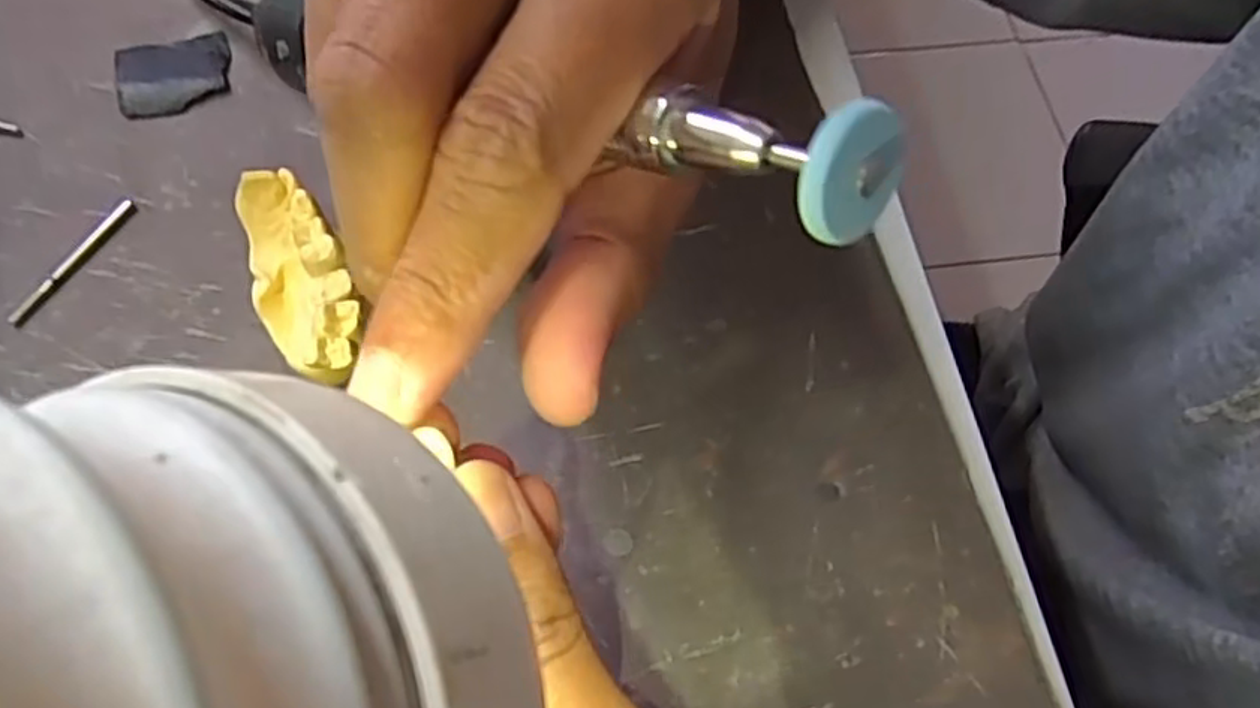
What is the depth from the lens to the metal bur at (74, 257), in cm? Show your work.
Edge pixels: (134, 200), (11, 327)
Real size across the line of sight ≈ 4.6 cm
Apparent size = √((134 − 11)² + (327 − 200)²) = 177 px
Focal length ≈ 860 px
Depth = focal length × real size ÷ apparent size = 860 × 4.6 ÷ 177 = 22.4 cm
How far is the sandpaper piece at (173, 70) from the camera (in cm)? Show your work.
Edge pixels: (114, 87), (231, 65)
Real size across the line of sight ≈ 3.5 cm
Apparent size = √((231 − 114)² + (87 − 65)²) = 119 px
Depth = focal length × real size ÷ apparent size = 860 × 3.5 ÷ 119 = 25.3 cm
